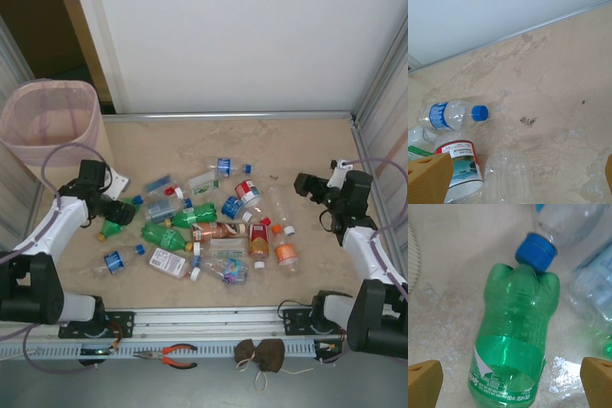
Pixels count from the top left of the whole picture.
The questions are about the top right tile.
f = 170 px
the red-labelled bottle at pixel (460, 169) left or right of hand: left
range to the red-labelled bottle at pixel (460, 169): 232mm
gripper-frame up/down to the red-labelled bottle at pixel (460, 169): down by 117mm
